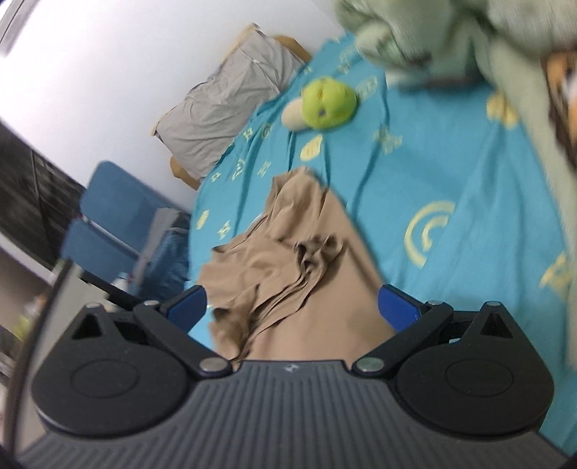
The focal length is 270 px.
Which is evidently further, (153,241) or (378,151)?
(153,241)

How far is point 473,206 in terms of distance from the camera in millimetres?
218

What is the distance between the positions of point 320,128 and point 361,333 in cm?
43.7

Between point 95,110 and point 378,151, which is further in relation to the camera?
point 95,110

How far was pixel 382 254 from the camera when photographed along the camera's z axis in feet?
0.91

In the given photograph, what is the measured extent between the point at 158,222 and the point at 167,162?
0.31 meters

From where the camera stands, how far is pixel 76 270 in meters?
0.69

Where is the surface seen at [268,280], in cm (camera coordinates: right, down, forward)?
(-3.3, 7.2, 33.5)

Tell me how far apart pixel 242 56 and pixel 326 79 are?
65.4 centimetres

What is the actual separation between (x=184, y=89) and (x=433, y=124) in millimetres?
1163

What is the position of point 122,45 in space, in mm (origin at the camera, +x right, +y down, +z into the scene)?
(-832, -865, 882)

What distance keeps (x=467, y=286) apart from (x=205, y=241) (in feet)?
2.18

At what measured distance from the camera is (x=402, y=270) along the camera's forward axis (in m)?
0.25

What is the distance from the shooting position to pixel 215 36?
998 mm

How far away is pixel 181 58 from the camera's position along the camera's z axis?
3.319 feet

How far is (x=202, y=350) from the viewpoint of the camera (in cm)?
6.2

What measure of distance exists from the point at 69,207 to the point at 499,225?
1.97 metres

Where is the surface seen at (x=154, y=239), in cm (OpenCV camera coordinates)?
(-67.4, 7.4, 117.5)

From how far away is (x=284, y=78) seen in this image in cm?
97.3

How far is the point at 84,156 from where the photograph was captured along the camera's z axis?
3.631ft

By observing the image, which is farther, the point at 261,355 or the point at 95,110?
the point at 95,110

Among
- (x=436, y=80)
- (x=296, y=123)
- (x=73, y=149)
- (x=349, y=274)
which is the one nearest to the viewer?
(x=349, y=274)

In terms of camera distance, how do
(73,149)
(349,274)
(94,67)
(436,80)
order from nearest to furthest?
1. (349,274)
2. (436,80)
3. (94,67)
4. (73,149)
